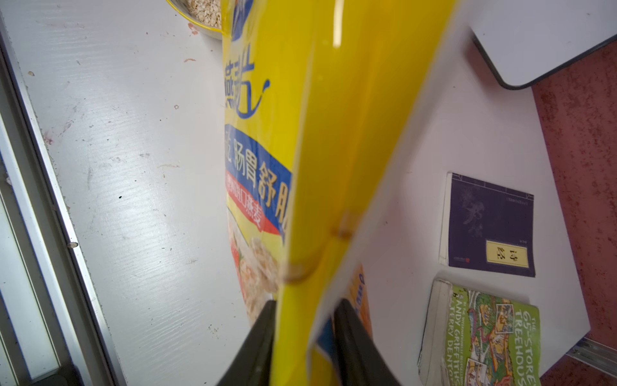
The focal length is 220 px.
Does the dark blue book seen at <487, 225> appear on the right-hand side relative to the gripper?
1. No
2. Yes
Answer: 2
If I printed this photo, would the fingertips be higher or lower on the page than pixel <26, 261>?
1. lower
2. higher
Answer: 1
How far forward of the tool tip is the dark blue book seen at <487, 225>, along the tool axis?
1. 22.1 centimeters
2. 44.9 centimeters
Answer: 1
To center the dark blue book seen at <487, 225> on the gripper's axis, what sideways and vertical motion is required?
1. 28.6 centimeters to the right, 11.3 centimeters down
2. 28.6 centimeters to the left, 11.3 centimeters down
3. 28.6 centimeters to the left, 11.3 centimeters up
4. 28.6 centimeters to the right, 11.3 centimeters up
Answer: 1
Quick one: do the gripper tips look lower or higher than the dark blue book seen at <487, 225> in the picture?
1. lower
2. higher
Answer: 1
